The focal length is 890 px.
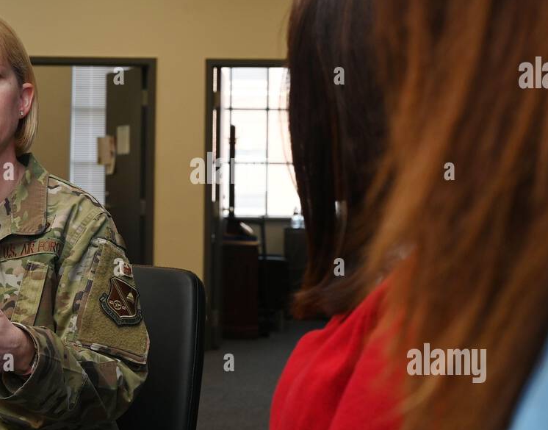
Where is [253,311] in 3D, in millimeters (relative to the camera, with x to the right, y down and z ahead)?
(-170, 772, 7184)

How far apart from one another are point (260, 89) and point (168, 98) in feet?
8.02

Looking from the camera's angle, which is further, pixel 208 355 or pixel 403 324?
pixel 208 355

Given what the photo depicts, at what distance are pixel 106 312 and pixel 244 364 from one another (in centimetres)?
507

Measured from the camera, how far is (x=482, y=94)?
34cm

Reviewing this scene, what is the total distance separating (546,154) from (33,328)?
0.93 meters

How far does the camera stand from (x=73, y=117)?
7913mm

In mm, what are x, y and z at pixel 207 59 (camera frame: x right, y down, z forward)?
(-478, -1113, 6400)

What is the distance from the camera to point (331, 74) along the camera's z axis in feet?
2.29

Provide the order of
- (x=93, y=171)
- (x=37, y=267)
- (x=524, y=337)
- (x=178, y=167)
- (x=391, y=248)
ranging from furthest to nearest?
(x=93, y=171)
(x=178, y=167)
(x=37, y=267)
(x=391, y=248)
(x=524, y=337)

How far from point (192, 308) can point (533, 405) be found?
4.11 ft

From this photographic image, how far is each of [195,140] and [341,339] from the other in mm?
5807

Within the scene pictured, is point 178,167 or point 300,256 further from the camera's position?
point 300,256

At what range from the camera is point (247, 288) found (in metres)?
7.17

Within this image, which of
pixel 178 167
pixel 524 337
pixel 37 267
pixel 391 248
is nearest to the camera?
pixel 524 337

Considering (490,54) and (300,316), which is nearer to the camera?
(490,54)

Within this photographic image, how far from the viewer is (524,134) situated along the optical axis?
1.10 ft

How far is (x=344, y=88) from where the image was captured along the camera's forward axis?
0.70m

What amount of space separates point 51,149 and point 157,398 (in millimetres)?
6202

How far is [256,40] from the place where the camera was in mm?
6431

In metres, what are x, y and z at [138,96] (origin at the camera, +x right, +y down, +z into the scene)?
(-0.99, -0.86, 6.49)

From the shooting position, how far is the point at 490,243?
13.3 inches

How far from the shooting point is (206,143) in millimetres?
6378
